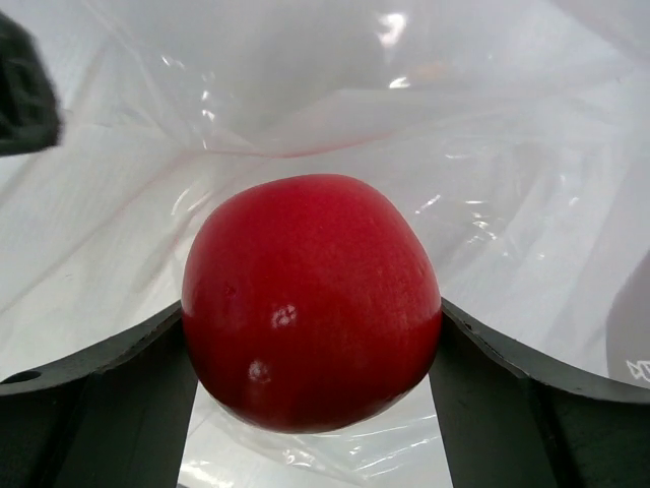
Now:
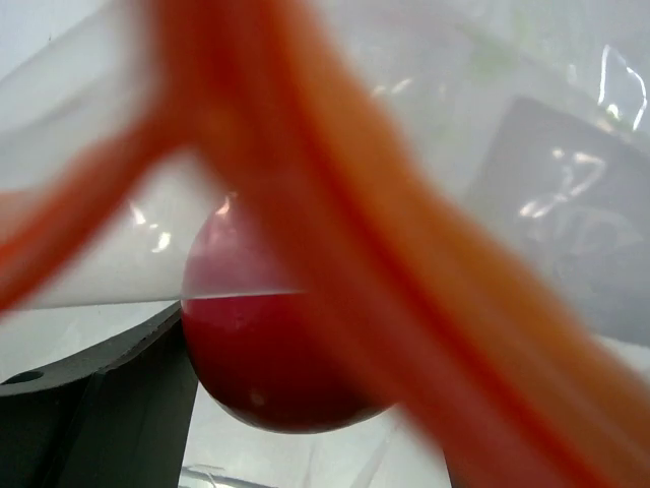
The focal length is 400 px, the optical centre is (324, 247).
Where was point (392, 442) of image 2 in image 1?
[304, 448]
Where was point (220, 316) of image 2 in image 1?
moved
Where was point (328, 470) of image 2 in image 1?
[224, 464]
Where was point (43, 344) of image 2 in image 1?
out of view
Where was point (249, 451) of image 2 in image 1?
hidden
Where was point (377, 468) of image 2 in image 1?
[280, 472]
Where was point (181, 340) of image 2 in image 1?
on the gripper
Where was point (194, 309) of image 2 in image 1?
on the gripper
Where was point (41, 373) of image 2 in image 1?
on the gripper
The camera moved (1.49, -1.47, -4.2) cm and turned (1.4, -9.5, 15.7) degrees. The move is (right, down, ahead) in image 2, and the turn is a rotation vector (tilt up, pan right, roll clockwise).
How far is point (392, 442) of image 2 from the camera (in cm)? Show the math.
Match in image 1: (304, 448)
Lens distortion: small
Corrected for the turn = (304, 448) rotated by (-1.4, 9.5, -15.7) degrees = (428, 453)
Shift in x = 428 - 392 = 36 px
Pixels from centre = 428 - 324 = 104 px
Depth = (focal length * move right - pixels from centre * move ahead) / shift = (400 * 1.49 - 104 * (-4.2)) / 36 = (596 - (-436.8)) / 36 = 1032.8 / 36 = 28.7 cm
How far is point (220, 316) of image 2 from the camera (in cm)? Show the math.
Match in image 1: it moved, so can't triangulate
Depth by eye: about 9.9 cm
